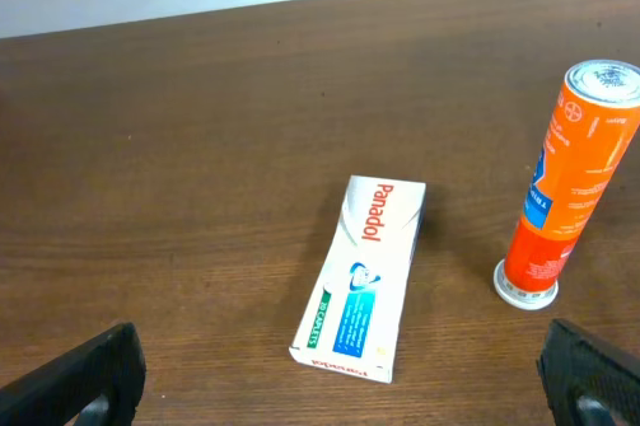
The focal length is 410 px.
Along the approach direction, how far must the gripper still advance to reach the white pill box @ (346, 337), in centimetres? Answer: 8.1cm.
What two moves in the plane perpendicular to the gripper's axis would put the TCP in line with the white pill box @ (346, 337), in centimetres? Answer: 0.1cm right and 7.9cm down.
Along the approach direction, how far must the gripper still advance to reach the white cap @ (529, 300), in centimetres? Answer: 10.8cm.
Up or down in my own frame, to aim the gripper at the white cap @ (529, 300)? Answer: Down.
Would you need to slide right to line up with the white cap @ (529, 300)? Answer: Yes.
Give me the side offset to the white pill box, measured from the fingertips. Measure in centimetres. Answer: 0.1cm right.
